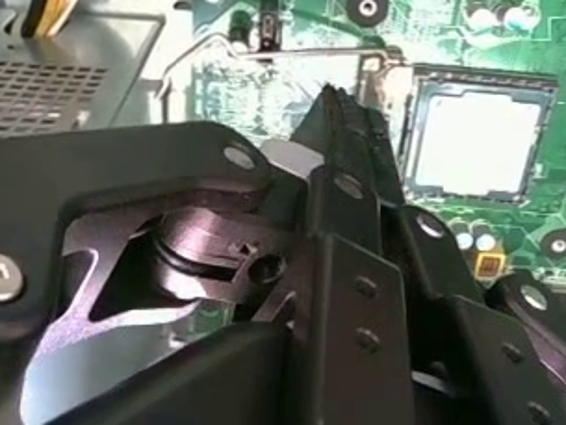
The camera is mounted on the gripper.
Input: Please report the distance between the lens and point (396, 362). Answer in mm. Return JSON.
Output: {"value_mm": 85}
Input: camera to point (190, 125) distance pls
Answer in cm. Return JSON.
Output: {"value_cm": 11.9}
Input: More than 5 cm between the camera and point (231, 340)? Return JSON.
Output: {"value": true}
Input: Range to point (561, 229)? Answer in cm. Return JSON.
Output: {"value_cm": 24.5}
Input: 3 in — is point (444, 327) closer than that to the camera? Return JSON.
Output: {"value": false}
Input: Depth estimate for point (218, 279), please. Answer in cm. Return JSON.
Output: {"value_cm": 11.7}
